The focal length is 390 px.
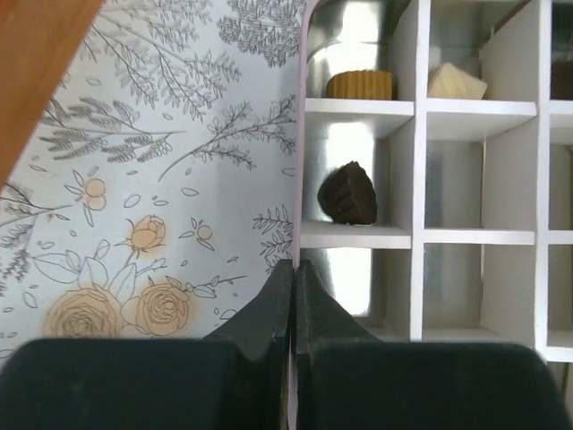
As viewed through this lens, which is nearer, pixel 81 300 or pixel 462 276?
pixel 462 276

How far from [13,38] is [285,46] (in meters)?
0.132

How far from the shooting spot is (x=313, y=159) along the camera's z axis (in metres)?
0.182

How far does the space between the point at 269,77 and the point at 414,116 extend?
10.3 centimetres

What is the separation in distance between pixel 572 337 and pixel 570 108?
0.309 ft

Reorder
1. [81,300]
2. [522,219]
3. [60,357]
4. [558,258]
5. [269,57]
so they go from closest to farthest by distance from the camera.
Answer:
[60,357], [522,219], [558,258], [81,300], [269,57]

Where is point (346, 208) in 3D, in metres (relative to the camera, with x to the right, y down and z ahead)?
(0.026, -0.003, 0.168)

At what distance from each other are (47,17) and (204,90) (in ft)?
0.267

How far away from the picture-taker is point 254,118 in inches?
8.41

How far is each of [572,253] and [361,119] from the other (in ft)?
0.402

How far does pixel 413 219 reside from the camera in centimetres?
14.1

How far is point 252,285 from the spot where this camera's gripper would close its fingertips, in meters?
0.056

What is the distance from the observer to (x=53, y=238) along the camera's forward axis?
20.4 centimetres

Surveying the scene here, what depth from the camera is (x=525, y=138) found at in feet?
0.478

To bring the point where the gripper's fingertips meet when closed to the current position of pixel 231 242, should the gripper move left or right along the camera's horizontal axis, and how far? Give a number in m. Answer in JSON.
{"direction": "left", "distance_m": 0.032}

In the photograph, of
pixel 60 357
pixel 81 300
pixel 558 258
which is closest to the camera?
pixel 60 357

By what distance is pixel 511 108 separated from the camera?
0.140 m

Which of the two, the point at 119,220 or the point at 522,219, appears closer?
the point at 522,219

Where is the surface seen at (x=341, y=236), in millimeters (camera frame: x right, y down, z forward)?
(20, 8, 140)

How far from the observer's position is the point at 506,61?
0.160 m

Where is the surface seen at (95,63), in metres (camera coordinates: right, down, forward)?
(-0.108, -0.086, 0.220)

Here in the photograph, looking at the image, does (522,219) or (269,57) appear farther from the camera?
(269,57)

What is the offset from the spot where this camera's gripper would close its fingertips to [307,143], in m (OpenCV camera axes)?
(0.006, -0.054, 0.034)

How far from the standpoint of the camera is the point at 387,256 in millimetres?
174

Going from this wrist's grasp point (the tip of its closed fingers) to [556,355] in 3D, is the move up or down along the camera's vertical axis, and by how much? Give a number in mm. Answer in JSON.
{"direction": "down", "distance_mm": 33}

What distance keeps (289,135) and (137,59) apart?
0.097 m

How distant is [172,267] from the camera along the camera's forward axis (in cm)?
20.1
